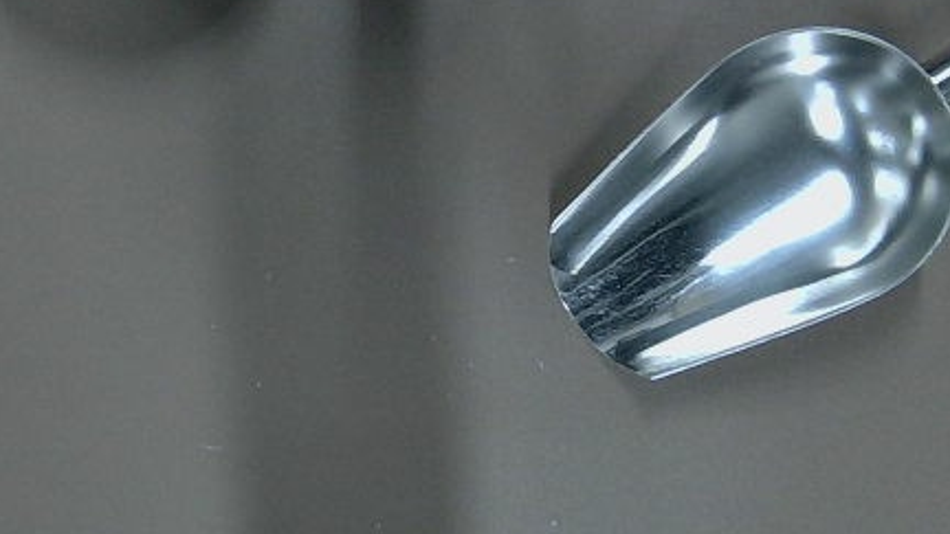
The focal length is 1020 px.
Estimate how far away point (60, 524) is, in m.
0.428
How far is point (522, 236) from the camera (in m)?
0.401
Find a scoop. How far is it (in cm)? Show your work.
Position in the image: (794, 187)
Edges: (817, 30), (914, 271)
Span in the image = √((914 - 817)² + (271 - 30)²) = 260 px
Physical span ≈ 8.9 cm
Depth = focal length × physical span / span in the image = 1020 × 8.9 / 260 = 34.9 cm
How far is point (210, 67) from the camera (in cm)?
41.4
